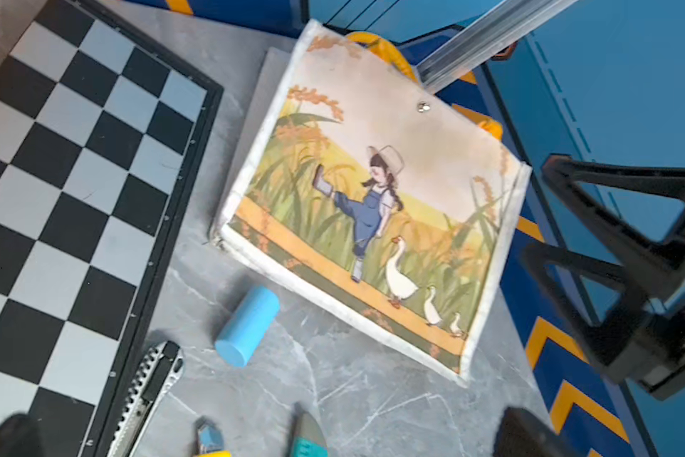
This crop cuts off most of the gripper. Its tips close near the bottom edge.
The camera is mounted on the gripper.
required lateral move for the light blue cylinder = Left
